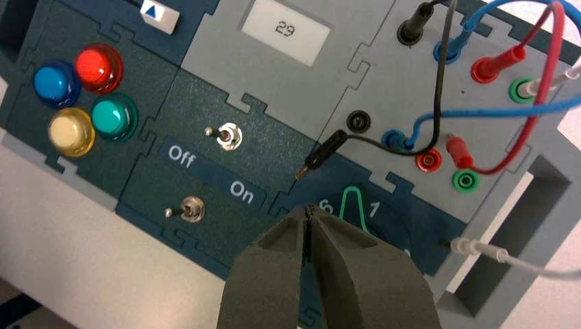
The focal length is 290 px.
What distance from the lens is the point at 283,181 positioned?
18.0 centimetres

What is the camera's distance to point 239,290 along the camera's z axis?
7.0 cm

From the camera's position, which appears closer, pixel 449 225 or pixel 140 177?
pixel 449 225

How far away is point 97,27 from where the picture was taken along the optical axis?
189 mm

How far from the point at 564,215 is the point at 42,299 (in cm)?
47.1

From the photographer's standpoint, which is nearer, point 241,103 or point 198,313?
point 241,103

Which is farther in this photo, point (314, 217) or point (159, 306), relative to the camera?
point (159, 306)

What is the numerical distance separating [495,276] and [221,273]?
168mm

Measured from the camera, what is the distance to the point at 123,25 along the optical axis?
0.19m

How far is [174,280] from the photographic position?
0.957 ft

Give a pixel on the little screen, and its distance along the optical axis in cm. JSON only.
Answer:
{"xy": [286, 29], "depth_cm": 17.4}

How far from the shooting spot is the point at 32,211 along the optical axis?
31.0 centimetres

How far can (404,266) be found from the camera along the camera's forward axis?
7.7cm

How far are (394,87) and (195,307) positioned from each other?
274 mm

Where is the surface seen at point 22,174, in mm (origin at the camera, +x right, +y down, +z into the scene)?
(-283, 12, 306)

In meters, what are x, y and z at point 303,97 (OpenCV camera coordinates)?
(0.009, -0.039, 0.175)

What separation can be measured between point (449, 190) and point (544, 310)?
0.593ft

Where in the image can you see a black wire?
(439, 82)

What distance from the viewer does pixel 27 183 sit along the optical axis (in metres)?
0.31
